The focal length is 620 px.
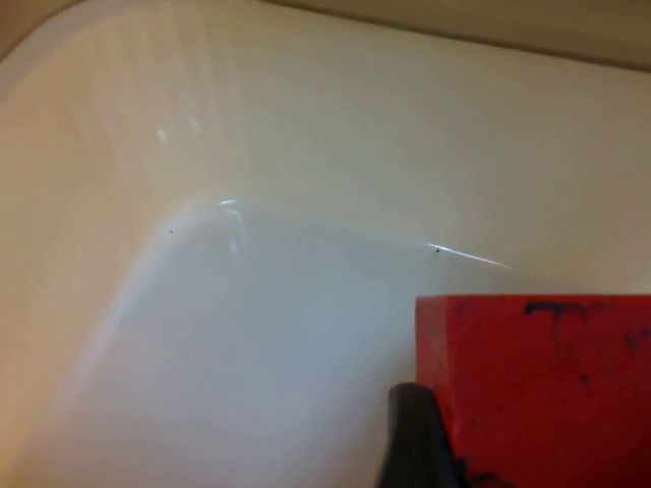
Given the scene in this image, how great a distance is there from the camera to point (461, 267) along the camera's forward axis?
32.6 centimetres

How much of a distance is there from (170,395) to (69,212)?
94mm

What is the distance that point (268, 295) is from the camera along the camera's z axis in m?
0.318

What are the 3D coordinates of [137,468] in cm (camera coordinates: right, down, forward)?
(-8.1, 9.0, 27.2)

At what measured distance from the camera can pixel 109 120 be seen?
10.68 inches

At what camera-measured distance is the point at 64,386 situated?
0.294 meters

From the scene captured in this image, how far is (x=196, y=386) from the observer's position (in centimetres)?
29.2

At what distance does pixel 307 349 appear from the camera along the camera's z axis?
0.983 ft

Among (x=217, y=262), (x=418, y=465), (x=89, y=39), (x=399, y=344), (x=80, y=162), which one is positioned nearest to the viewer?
(x=418, y=465)

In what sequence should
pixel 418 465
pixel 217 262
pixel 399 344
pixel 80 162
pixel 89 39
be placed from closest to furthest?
pixel 418 465 → pixel 89 39 → pixel 80 162 → pixel 399 344 → pixel 217 262

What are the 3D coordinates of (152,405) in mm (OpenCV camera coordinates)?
(-80, 66, 288)

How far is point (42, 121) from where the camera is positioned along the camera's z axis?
0.240 meters

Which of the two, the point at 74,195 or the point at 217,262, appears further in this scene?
the point at 217,262

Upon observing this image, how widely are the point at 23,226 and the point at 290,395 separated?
0.441 ft

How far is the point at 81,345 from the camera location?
0.302m

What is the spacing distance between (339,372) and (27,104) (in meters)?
0.172

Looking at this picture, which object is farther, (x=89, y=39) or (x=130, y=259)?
(x=130, y=259)

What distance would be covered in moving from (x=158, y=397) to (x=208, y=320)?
44 mm

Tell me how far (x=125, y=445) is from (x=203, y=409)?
0.037 meters

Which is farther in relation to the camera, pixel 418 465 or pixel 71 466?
pixel 71 466

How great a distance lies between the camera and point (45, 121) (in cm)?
24.1

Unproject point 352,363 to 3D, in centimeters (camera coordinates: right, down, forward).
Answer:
(1.3, 4.9, 29.5)

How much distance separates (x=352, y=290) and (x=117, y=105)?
14.1 cm
